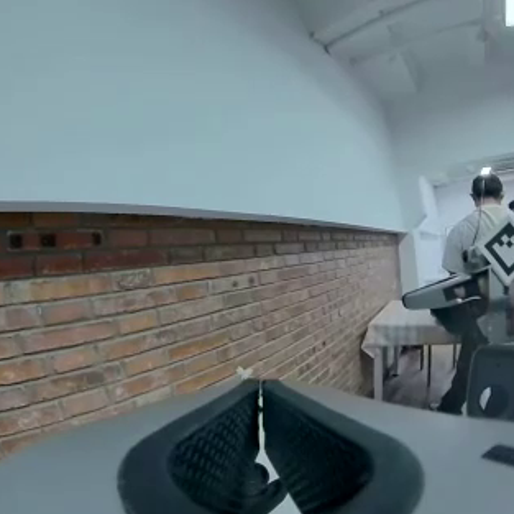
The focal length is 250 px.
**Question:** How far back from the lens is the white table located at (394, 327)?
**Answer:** ~152.2 centimetres

